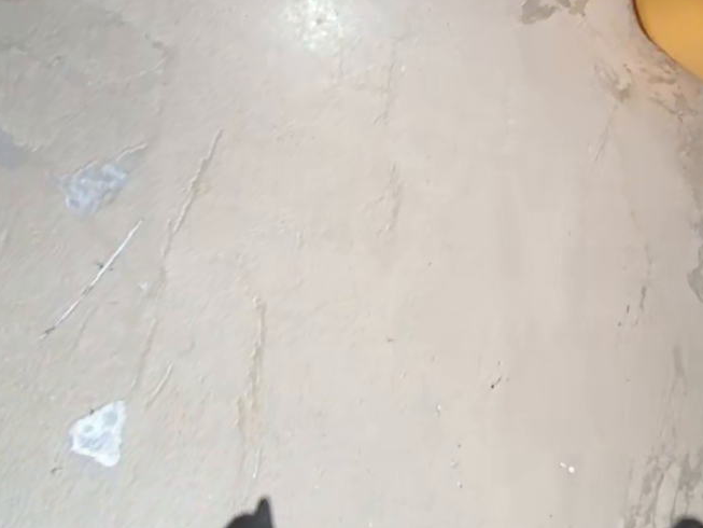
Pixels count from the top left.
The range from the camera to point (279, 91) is 27.5 cm.
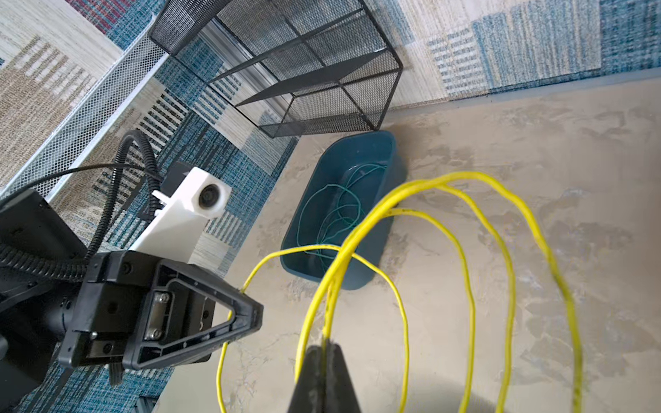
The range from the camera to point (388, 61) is 47.4 cm.
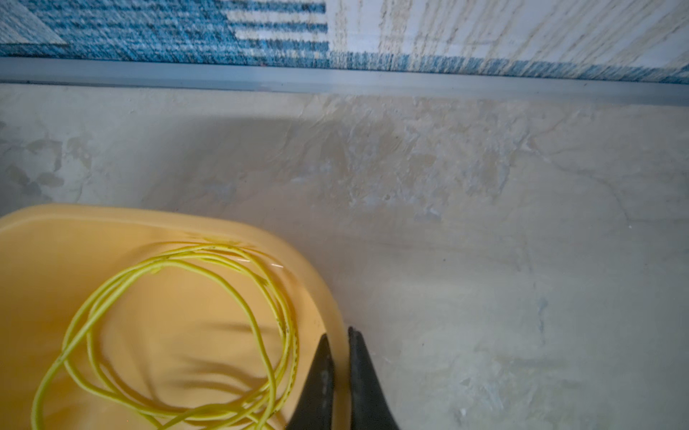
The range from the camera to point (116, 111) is 17.4 cm.
